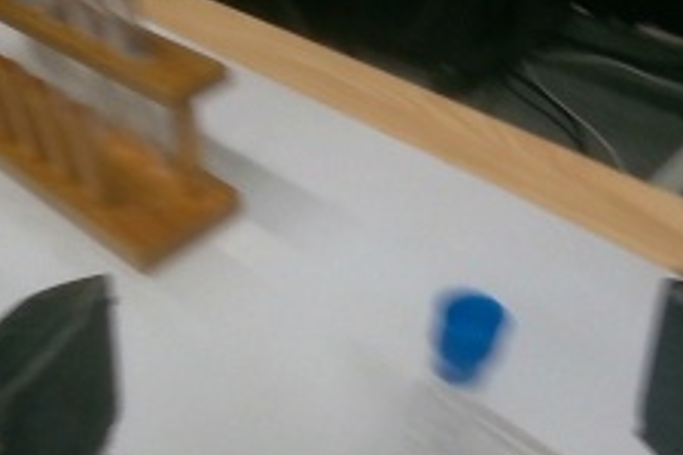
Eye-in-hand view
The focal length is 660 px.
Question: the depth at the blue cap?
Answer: 14.9 centimetres

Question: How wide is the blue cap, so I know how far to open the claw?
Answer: 1.5 centimetres

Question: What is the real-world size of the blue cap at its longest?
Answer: 2.3 centimetres

